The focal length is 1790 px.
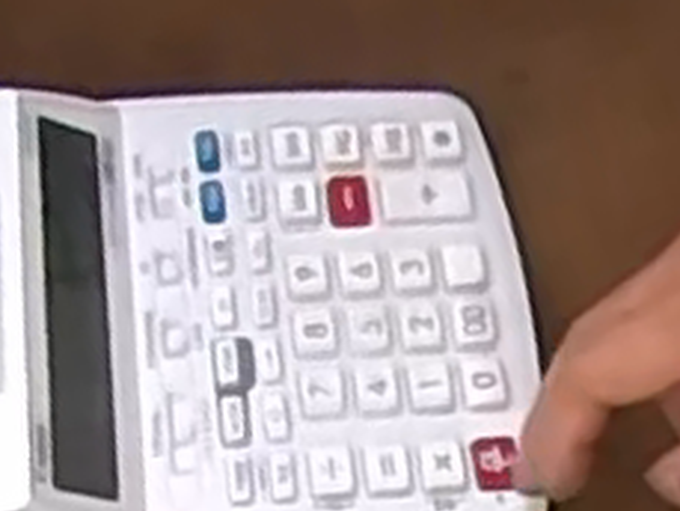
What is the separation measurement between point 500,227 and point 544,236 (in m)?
0.047

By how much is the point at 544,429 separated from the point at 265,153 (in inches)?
6.07

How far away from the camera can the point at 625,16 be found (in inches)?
25.18

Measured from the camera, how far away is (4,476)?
1.629 feet

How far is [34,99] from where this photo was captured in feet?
1.835

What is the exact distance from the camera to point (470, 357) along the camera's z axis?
1.819 ft

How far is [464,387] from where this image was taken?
0.549 m

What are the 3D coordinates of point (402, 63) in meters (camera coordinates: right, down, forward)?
(0.022, -0.068, 0.643)

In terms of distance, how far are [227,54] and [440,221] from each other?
0.145m

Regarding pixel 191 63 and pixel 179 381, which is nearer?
pixel 179 381

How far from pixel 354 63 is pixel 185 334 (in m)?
0.160

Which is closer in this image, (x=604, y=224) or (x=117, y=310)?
(x=117, y=310)

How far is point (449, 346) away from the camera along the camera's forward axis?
0.555 meters

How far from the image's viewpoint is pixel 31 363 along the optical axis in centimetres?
51.9

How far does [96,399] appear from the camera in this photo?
524 millimetres

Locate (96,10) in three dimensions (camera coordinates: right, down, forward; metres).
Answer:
(-0.093, -0.093, 0.677)

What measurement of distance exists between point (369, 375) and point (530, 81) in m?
0.144

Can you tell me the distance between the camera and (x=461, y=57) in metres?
0.636

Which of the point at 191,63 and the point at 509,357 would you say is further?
the point at 191,63

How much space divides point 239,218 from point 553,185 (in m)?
0.121

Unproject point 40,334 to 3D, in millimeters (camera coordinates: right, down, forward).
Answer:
(-89, 23, 526)
